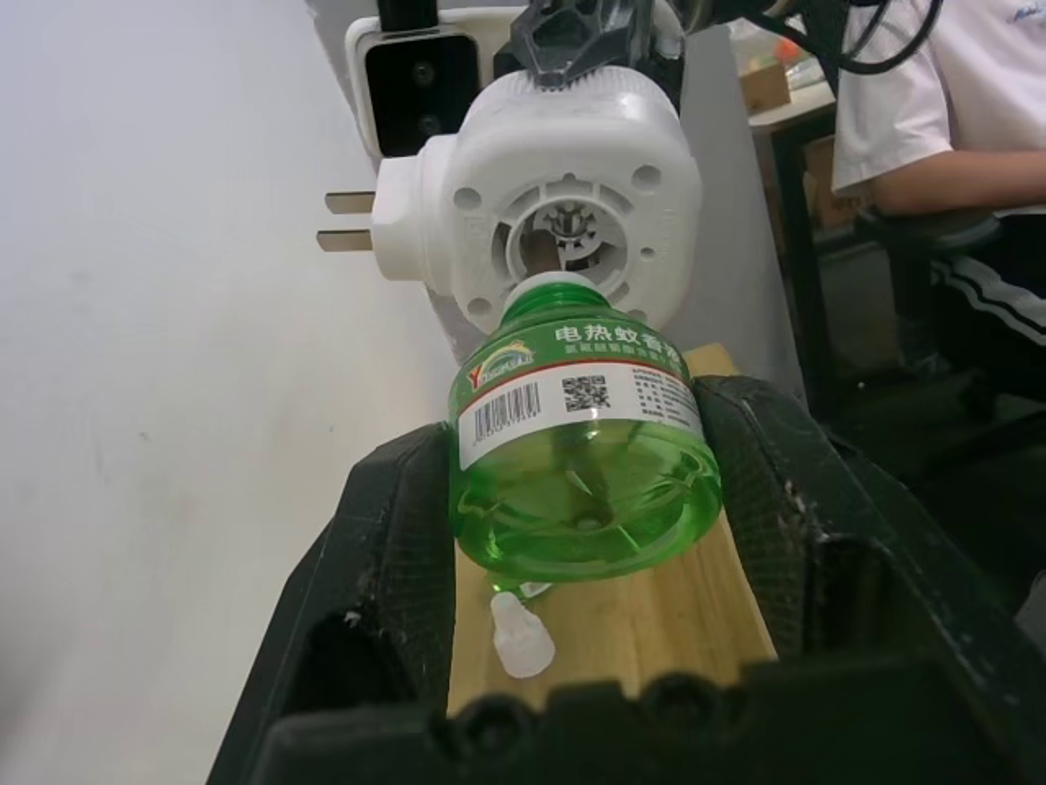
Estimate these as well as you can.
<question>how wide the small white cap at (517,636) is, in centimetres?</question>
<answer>~2.7 centimetres</answer>
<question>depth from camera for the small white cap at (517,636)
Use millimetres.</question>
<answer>~330 millimetres</answer>
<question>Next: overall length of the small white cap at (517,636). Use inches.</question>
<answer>~1.8 inches</answer>
